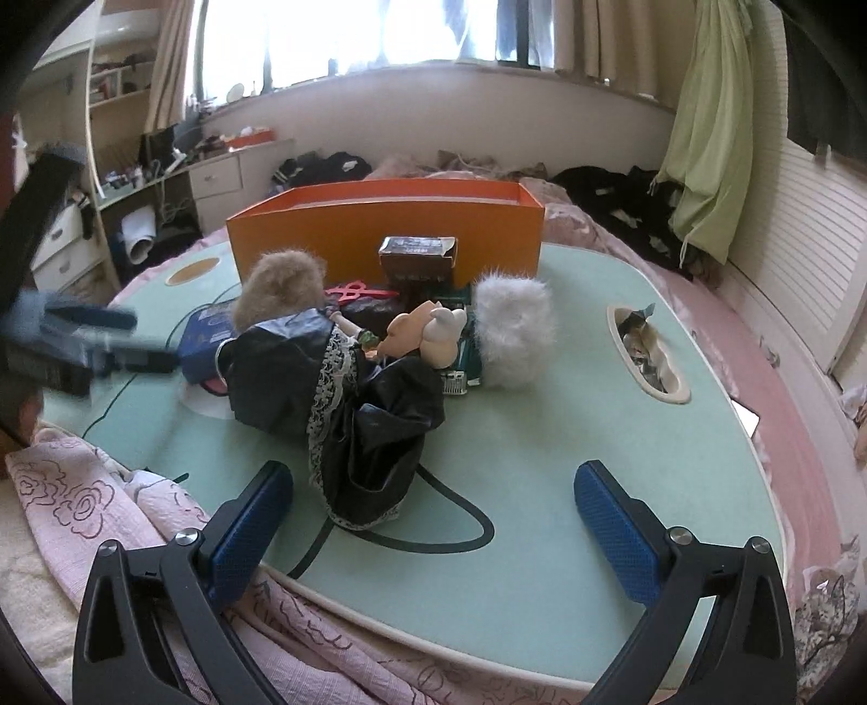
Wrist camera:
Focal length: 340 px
1. If a text caption were centered exactly between the black pouch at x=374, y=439 and the white fluffy toy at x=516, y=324, on which side of the caption would the white fluffy toy be: left or right?
right
2. Sweeping the gripper from the image's right edge toward its left edge, which object does it meet first, the white fluffy toy or the black pouch?
the white fluffy toy
